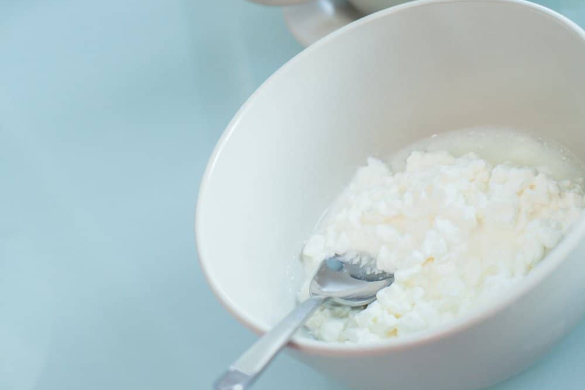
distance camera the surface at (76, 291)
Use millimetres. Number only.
576
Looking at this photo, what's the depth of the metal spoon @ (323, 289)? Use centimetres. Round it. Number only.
49
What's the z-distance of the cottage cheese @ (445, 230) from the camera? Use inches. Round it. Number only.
19
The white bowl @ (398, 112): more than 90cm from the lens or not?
No
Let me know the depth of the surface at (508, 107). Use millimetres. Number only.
534
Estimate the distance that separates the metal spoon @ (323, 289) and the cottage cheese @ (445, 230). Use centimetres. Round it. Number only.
4
